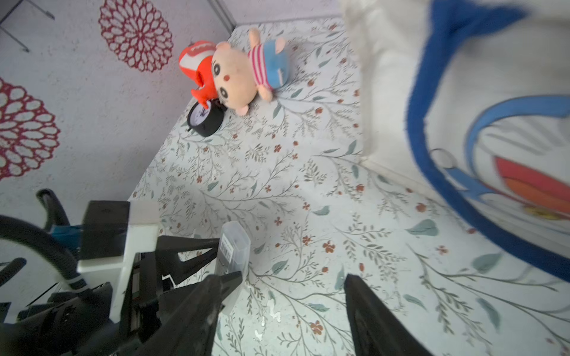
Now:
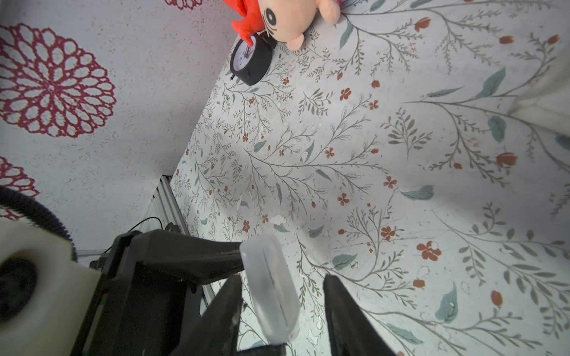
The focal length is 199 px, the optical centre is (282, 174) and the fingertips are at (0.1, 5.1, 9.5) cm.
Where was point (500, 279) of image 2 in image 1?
[362, 255]
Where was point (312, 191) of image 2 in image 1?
[256, 218]
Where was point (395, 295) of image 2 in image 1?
[312, 281]
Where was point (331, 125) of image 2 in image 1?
[268, 169]
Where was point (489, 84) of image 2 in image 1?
[350, 147]
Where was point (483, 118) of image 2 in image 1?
[349, 165]
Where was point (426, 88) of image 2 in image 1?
[322, 148]
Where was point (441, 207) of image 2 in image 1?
[333, 218]
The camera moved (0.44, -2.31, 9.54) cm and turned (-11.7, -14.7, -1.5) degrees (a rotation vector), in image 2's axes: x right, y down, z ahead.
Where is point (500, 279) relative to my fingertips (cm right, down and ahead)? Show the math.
In image 1: (362, 255)
Lens distortion: small
With the camera's turn undone = (362, 255) rotated by (11.7, 14.7, 1.5) degrees = (420, 222)
Shift in x = 420 - 500 = -80 px
Pixels from centre = 420 - 282 = 138 px
Depth = (focal length * move right - pixels from centre * move ahead) / shift = (199 * 0.44 - 138 * 9.54) / (-80) = (87.56 - 1316.52) / (-80) = -1228.96 / (-80) = 15.4 cm
Right of the camera ~ 16.8 cm
Down from the camera ~ 7.7 cm
From the fingertips = (right, down, depth) - fingertips = (16.8, 7.7, 15.4) - (0.1, 5.1, 9.5) = (16.7, 2.6, 5.9) cm
Would closing now pinch that exact spot? no
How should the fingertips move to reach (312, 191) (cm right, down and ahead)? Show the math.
In image 1: (256, 218)
Lens distortion: small, but non-square pixels can throw off triangulation
Depth by eye ~ 27.8 cm
Right of the camera ~ 4.1 cm
Down from the camera ~ 2.2 cm
From the fingertips = (right, down, depth) - fingertips = (4.1, 2.2, 27.8) - (0.1, 5.1, 9.5) = (4.0, -2.9, 18.3) cm
Would closing now pinch that exact spot? no
